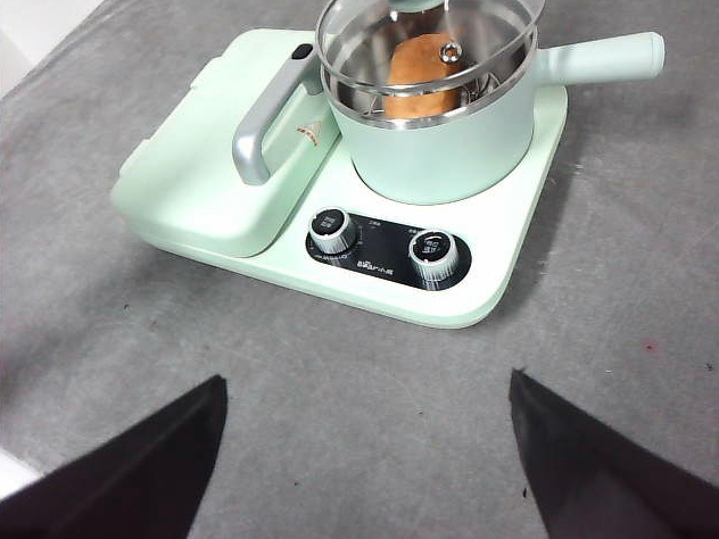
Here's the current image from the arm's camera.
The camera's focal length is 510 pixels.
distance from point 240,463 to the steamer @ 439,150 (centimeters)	27.1
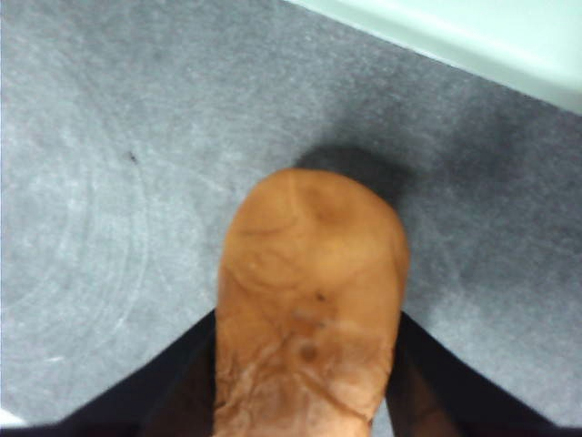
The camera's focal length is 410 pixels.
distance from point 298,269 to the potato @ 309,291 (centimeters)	0.5
